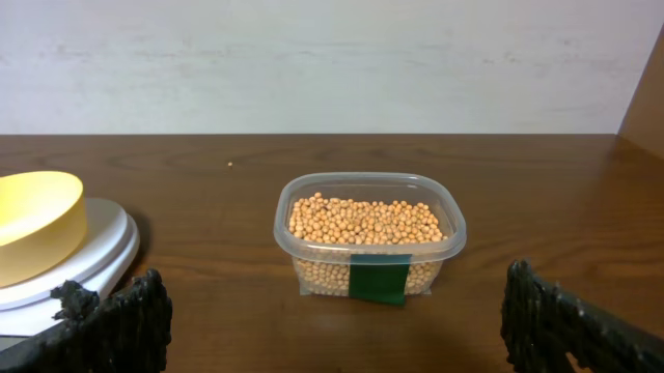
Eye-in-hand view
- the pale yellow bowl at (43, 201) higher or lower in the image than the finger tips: higher
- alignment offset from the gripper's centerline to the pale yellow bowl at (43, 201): 27.8 cm to the left / 7.7 cm down
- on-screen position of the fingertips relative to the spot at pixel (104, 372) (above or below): above
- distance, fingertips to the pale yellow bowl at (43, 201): 35.8 cm
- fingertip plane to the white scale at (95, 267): 15.8 cm
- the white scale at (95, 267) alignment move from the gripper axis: 20.1 cm to the left / 11.3 cm down
